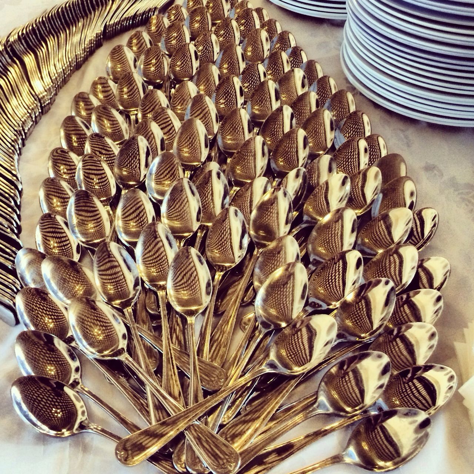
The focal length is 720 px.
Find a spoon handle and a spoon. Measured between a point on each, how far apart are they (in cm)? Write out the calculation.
Spoon handle: at (172, 425), depth ≈ 44.5 cm
Spoon: at (273, 362), depth ≈ 48.3 cm
Offset in the image plane ≈ 7.2 cm
Depth offset = 48.3 - 44.5 = 3.8 cm
Distance = √(offset in the image plane² + depth offset²) = √(7.2² + 3.8²) = 8.1 cm
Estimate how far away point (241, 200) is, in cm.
59.1
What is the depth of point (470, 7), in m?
0.593
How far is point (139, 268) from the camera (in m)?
0.531
